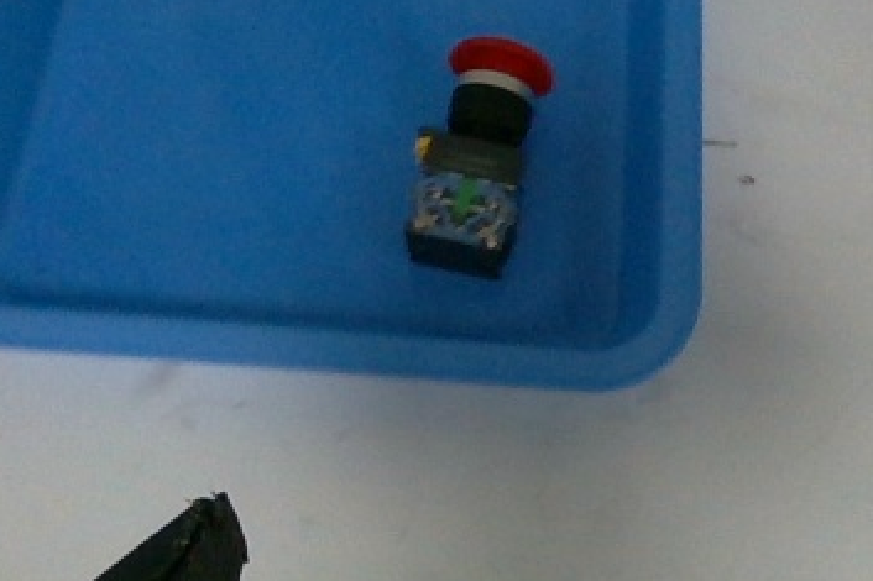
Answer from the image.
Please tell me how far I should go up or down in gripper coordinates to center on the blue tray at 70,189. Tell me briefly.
It's 7.2 centimetres down.
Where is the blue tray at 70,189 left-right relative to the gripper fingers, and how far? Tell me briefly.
Around 17.5 centimetres left.
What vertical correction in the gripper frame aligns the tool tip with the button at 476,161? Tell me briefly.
It's 5.4 centimetres down.
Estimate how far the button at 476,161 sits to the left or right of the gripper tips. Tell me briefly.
Looks like 2.8 centimetres left.
